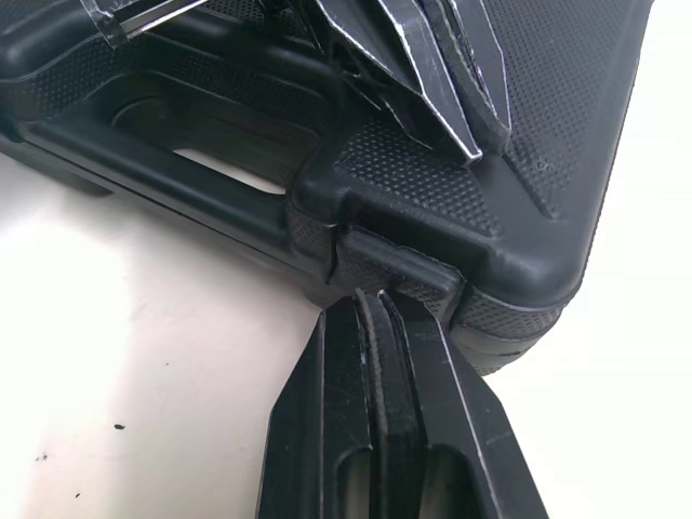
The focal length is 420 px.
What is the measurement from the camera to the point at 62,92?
130 mm

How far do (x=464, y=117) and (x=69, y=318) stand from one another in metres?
0.135

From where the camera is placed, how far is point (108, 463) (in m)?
0.114

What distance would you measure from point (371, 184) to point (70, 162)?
10.8cm

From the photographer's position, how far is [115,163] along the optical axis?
0.128 meters

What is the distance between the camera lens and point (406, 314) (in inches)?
3.02

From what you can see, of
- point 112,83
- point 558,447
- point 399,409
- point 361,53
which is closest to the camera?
point 399,409

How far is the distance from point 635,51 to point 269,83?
0.374 feet

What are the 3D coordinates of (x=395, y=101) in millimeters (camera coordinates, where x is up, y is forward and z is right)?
(35, 94, 12)

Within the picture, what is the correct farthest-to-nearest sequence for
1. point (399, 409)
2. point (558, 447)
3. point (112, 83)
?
point (112, 83)
point (558, 447)
point (399, 409)

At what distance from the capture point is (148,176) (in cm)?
12.5

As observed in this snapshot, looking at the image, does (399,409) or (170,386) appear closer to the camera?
(399,409)

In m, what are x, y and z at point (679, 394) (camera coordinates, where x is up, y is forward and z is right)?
(-0.040, 0.125, 0.101)

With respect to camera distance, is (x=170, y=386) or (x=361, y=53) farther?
(x=170, y=386)

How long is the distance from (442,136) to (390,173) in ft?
0.045

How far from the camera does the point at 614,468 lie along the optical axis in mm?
113

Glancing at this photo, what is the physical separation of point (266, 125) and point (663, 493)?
0.529 ft

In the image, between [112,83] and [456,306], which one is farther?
[112,83]

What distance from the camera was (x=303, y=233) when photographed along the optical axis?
105 millimetres

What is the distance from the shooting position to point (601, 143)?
10.2 cm

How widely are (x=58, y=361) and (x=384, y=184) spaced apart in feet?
0.376

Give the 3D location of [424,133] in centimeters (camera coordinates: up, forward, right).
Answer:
(2.9, 9.6, 1.8)

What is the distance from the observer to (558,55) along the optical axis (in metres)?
0.122
